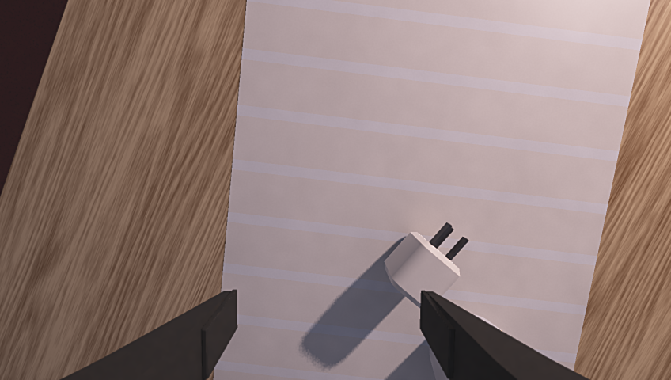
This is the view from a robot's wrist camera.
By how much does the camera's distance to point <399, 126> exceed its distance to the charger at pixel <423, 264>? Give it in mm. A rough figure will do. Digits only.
29
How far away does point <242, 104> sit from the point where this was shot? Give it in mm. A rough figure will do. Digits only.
200
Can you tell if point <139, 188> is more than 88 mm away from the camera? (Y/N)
Y.
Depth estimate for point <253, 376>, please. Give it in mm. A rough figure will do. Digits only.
218
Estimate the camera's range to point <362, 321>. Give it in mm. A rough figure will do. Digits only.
214
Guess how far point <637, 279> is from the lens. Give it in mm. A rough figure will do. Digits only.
211
